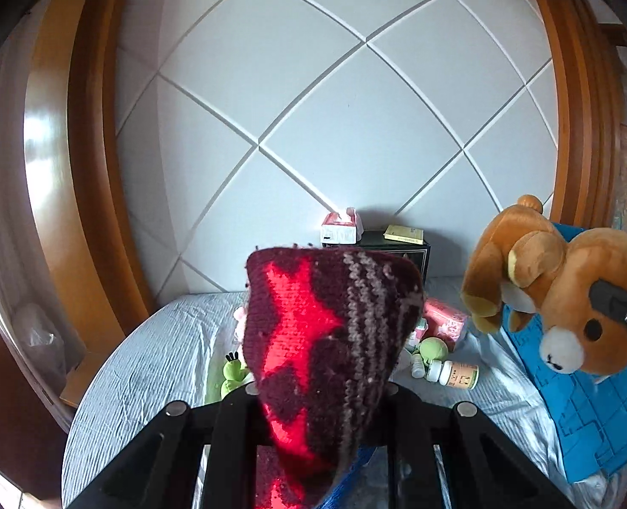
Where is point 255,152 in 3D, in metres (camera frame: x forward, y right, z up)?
(0.629, -0.150, 0.264)

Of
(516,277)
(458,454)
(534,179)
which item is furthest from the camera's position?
(534,179)

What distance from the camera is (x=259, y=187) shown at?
667 millimetres

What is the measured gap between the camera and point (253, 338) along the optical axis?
67mm

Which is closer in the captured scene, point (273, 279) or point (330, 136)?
point (273, 279)

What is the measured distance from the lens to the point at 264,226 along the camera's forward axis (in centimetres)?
71.1

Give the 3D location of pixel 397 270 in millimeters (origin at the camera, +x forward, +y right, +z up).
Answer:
(67, 22, -4)

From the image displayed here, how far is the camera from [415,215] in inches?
27.89

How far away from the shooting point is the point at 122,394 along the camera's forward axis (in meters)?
0.395

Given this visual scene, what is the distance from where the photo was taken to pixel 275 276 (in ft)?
0.224

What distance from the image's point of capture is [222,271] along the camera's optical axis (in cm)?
76.4

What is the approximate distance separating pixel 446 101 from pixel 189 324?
3.065 feet

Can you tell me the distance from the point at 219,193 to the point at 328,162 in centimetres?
30.1

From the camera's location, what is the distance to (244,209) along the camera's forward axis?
0.691 m

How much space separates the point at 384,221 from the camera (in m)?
0.716

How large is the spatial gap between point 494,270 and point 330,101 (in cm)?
59.9

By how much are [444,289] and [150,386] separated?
83.1cm

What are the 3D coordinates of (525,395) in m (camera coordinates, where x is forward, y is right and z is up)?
(0.332, 0.423, -0.272)

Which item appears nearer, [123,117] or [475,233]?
[123,117]

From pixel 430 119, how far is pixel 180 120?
2.213ft

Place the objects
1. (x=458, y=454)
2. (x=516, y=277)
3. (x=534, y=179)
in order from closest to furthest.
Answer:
(x=458, y=454) < (x=516, y=277) < (x=534, y=179)

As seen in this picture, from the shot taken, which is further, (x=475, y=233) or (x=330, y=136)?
(x=475, y=233)

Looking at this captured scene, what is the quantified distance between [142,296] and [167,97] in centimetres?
59.8
